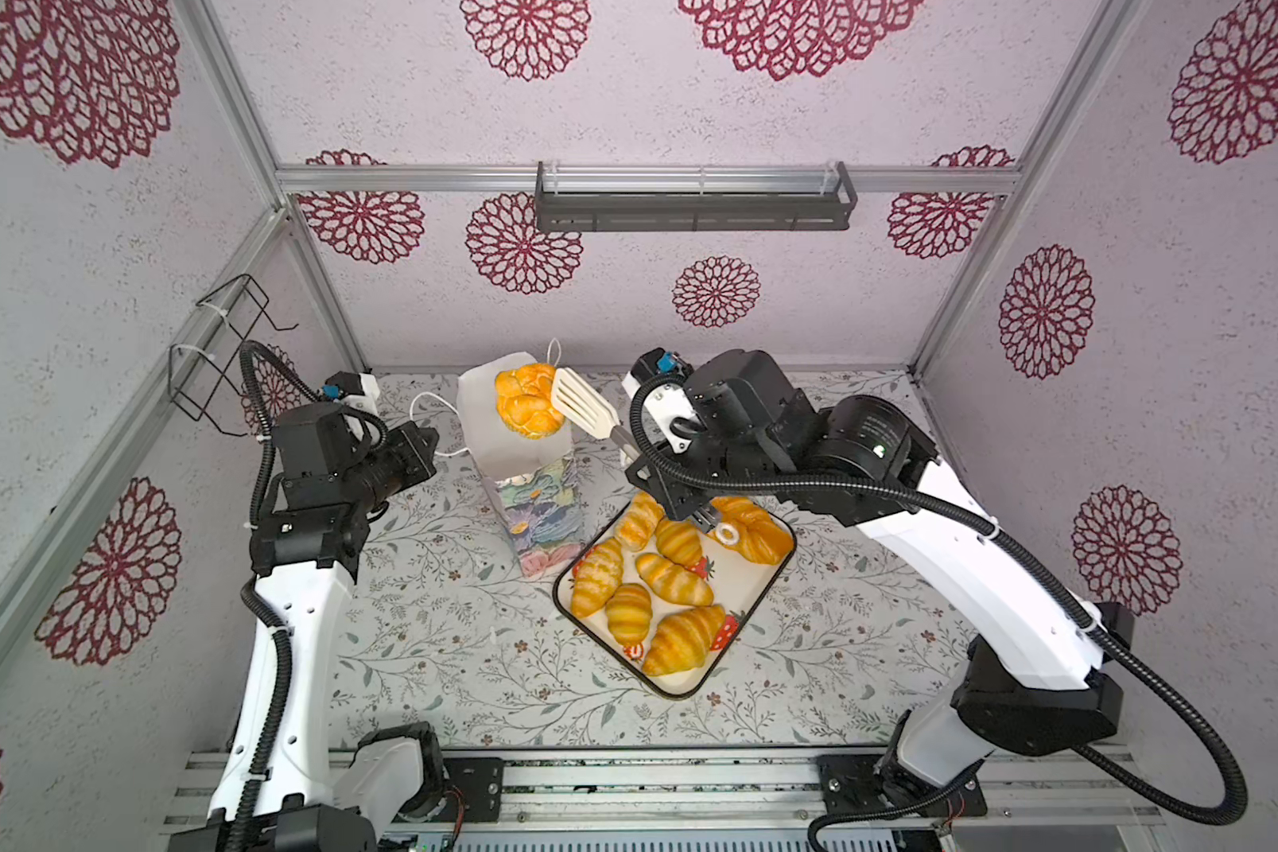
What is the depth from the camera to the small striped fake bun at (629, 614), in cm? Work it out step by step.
Edges: (629, 581), (629, 646)
True size ≈ 9.2 cm
Size in the image = 646 − 581 = 65 px
Focal length ≈ 590 px
Depth = focal length × true size ÷ size in the image = 590 × 9.2 ÷ 65 = 83.5 cm
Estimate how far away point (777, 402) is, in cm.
43.0
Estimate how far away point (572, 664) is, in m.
0.865
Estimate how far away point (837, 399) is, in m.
1.198
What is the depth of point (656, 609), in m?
0.913
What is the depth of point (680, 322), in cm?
121.1
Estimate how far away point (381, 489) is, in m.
0.621
